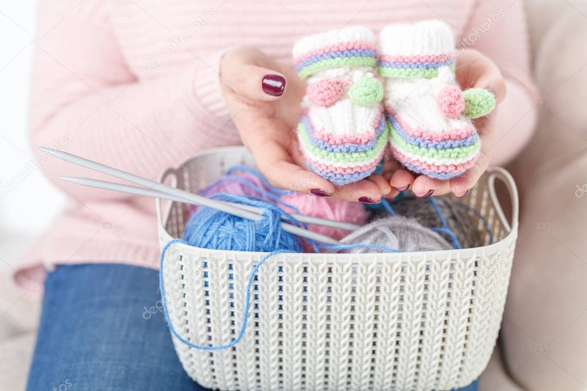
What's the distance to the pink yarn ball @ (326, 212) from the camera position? 23.3 inches
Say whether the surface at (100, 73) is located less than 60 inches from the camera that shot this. yes
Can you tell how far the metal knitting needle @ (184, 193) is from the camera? 20.4 inches
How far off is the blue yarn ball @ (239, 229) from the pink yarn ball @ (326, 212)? 3.3 inches
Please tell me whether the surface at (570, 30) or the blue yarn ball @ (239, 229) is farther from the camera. the surface at (570, 30)
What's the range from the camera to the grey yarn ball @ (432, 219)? 23.9 inches
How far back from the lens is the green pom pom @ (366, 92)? 19.9 inches
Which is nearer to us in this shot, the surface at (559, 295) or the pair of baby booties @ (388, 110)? the pair of baby booties @ (388, 110)
